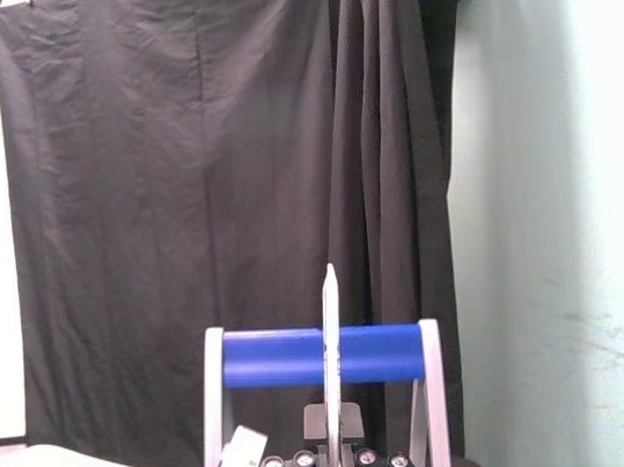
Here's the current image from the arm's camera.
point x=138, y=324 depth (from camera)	135.5 cm
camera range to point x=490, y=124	117.7 cm
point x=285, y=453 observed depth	119.5 cm
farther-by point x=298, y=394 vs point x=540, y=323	15.6 cm
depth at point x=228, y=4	130.1 cm
